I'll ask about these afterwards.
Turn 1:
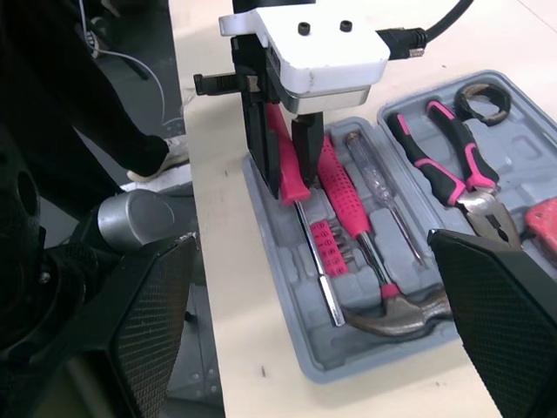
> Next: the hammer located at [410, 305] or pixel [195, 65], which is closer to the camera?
The hammer located at [410, 305].
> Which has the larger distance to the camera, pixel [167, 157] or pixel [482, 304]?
Pixel [167, 157].
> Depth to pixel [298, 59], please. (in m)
Approx. 0.136m.
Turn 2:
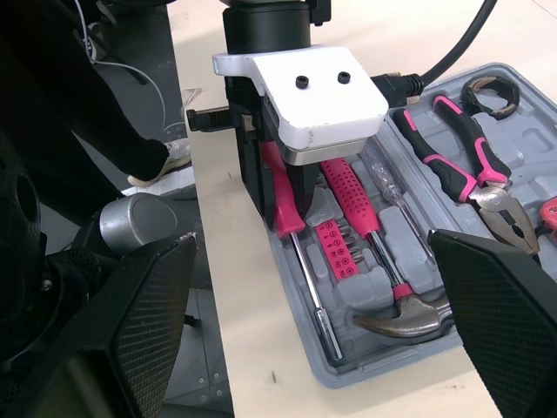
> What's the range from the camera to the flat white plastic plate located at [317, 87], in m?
Approx. 0.141m.
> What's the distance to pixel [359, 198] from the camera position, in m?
Approx. 0.252m.
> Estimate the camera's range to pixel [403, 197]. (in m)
Approx. 0.250m.
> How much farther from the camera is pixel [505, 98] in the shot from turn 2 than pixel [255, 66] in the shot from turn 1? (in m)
0.089m.
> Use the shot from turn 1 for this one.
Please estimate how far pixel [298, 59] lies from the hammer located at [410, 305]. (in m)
Approx. 0.163m.
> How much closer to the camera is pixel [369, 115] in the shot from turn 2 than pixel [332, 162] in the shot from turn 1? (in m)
0.149m.
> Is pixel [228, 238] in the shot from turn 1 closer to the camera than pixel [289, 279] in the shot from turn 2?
No.
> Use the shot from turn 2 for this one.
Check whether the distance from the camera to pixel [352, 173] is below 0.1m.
No.
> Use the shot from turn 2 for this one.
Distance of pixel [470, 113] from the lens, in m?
Approx. 0.284m.
